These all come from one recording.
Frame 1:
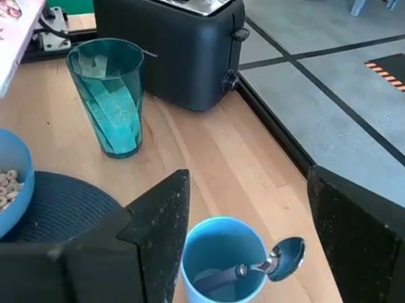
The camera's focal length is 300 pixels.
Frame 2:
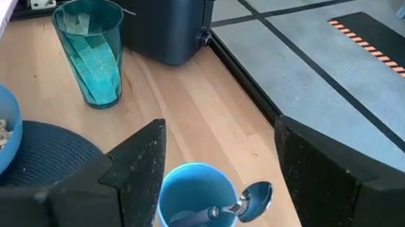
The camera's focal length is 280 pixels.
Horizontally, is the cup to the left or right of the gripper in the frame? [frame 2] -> left
